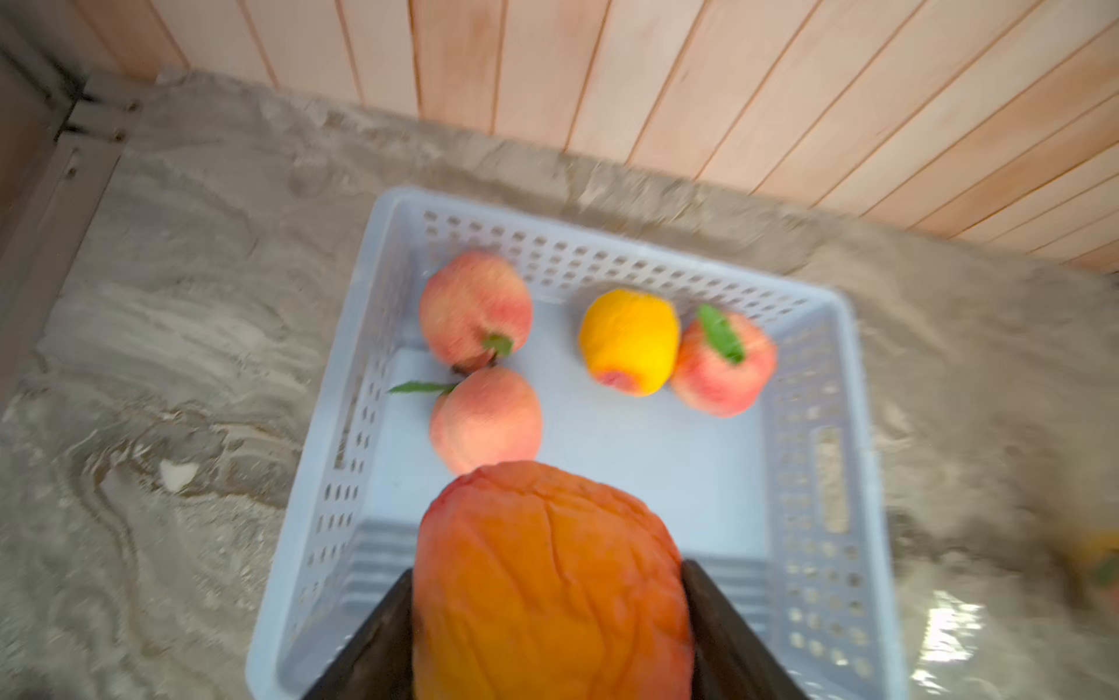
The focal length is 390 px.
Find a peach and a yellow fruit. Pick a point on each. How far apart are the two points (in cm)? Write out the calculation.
Peach: at (475, 300), depth ≈ 24.1 cm
Yellow fruit: at (631, 326), depth ≈ 26.6 cm
Gap in the image plane ≈ 10.2 cm
Depth gap = 26.6 − 24.1 = 2.5 cm
Distance = √(gap in the image plane² + depth gap²) = √(10.2² + 2.5²) = 10.5 cm
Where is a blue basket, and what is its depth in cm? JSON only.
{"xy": [759, 487], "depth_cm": 32.2}
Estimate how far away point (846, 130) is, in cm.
35.4
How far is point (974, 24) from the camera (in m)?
0.28
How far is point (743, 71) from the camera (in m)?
0.31
